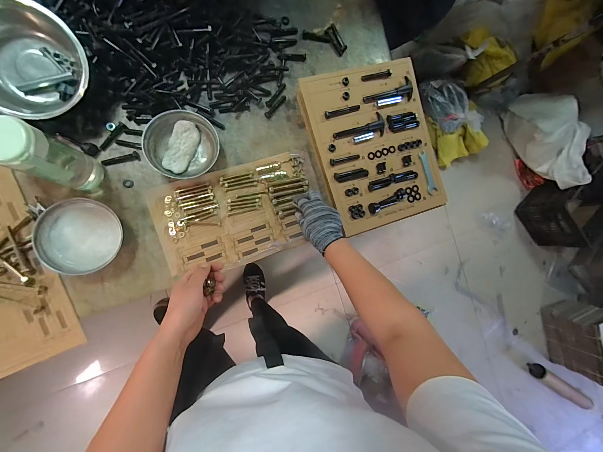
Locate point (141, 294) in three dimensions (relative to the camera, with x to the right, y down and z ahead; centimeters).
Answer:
(-35.0, 15.0, 56.7)

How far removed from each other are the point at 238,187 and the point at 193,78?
27.5 cm

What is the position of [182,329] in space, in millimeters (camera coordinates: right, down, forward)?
(-180, 157, 393)

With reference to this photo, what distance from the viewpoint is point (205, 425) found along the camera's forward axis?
0.925 ft

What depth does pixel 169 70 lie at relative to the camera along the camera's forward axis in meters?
0.58

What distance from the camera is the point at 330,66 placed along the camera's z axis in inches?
27.29

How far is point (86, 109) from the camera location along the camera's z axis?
0.56 meters

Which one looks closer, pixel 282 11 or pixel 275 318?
pixel 282 11

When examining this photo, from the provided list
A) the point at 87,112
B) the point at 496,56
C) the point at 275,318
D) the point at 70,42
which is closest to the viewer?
the point at 70,42

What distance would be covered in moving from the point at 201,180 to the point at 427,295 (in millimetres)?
1563

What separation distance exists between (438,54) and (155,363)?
1.83m

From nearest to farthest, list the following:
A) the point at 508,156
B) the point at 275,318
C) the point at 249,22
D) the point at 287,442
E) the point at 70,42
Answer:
1. the point at 287,442
2. the point at 70,42
3. the point at 249,22
4. the point at 275,318
5. the point at 508,156

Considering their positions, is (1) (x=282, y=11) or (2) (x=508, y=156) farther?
(2) (x=508, y=156)

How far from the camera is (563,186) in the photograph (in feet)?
5.98

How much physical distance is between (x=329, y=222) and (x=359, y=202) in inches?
4.77

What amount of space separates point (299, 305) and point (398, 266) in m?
0.64

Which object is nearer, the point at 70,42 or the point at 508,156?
the point at 70,42

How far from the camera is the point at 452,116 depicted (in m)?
1.50

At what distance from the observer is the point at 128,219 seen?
56.5 centimetres

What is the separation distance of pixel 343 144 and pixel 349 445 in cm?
56.9

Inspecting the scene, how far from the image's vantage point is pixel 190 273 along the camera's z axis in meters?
0.46

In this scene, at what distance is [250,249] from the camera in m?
0.62

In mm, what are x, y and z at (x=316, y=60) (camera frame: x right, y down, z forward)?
(39, -438, 687)
